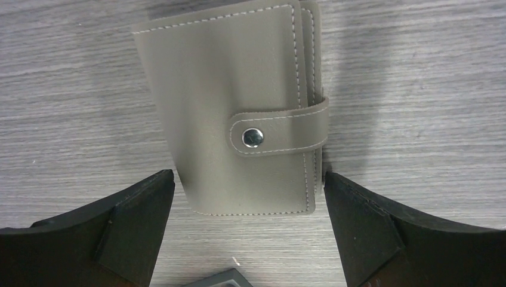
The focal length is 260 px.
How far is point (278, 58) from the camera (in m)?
0.103
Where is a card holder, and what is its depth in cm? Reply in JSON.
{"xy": [231, 56], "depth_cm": 10.4}
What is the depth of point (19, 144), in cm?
16.1
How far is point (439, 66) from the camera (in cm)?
11.7
